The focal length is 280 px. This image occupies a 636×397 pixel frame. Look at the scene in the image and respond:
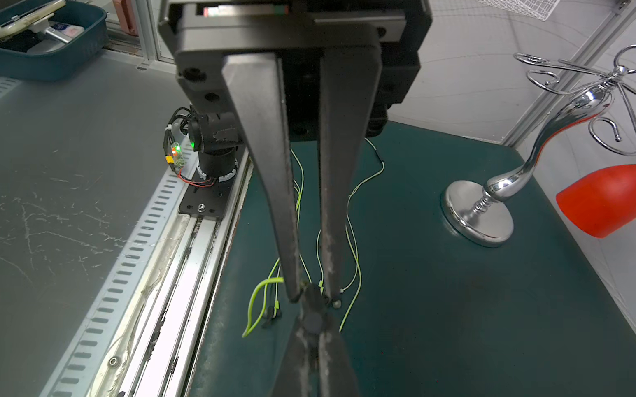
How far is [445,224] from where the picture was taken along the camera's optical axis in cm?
61.1

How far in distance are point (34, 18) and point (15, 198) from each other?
1.385 ft

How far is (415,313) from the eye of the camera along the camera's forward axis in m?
0.467

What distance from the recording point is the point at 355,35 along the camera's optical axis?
99 millimetres

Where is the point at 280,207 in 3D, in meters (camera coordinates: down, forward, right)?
(0.003, 0.102, -0.014)

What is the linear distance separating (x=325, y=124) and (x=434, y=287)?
0.480 metres

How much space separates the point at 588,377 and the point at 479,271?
0.651 ft

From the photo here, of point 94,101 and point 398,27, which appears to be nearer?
point 398,27

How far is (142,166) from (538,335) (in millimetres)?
743

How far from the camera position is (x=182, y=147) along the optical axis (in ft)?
1.712

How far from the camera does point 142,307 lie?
35.9 cm

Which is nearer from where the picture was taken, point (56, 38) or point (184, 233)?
point (184, 233)

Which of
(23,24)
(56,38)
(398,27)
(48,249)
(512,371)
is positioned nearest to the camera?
(398,27)

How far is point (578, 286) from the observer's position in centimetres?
60.4

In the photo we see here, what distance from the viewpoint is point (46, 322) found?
322mm

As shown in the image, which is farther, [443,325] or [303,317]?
[443,325]

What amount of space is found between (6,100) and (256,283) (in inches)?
22.97

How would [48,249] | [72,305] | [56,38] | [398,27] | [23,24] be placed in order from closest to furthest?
[398,27] < [72,305] < [48,249] < [23,24] < [56,38]

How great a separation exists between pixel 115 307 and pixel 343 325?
304mm

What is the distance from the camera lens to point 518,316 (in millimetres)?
517

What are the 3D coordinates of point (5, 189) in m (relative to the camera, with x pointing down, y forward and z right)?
(-0.013, 0.395, -0.469)

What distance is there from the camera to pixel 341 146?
0.340 ft

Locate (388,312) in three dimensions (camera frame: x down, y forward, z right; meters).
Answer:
(0.164, 0.454, 0.109)
